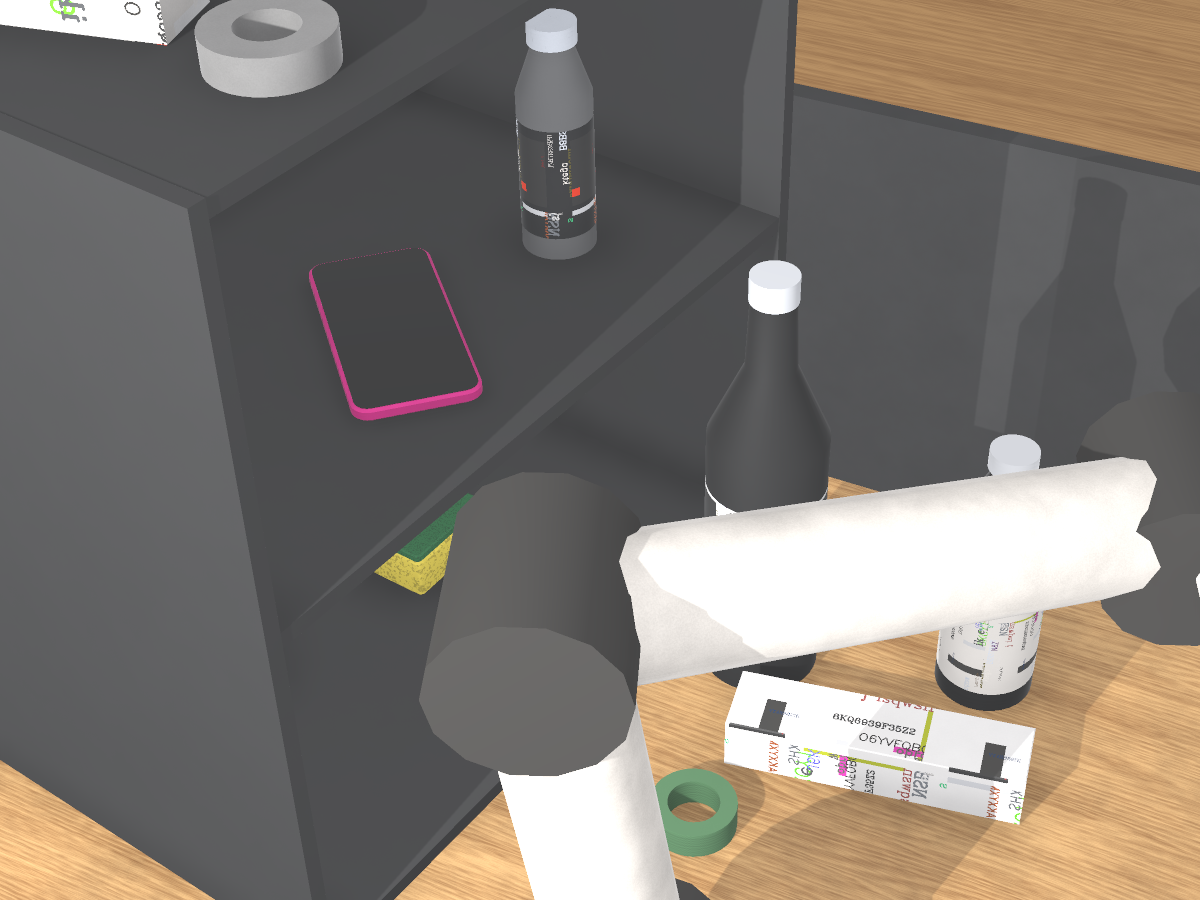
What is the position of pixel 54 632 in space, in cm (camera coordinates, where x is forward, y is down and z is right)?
(109.0, 10.2, -30.4)

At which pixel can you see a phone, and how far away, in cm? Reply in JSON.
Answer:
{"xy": [393, 334], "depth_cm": 113.6}

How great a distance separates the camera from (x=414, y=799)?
1.196m

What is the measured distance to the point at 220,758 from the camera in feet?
3.434

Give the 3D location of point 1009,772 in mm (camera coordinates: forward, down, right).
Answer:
(1167, 193, 245)

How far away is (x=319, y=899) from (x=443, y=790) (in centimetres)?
14.2

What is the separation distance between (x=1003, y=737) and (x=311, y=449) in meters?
0.456

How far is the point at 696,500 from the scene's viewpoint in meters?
1.410

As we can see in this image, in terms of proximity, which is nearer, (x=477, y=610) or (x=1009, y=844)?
(x=477, y=610)

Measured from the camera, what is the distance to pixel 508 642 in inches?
29.65

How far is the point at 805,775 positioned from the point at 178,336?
540mm

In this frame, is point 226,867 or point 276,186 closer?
point 226,867

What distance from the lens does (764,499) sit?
3.843 ft

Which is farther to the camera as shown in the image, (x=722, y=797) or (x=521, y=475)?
(x=722, y=797)

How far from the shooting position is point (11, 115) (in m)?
0.858

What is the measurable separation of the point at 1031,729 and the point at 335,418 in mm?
464

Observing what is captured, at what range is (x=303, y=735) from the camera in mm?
1240

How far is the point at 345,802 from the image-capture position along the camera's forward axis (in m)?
1.196
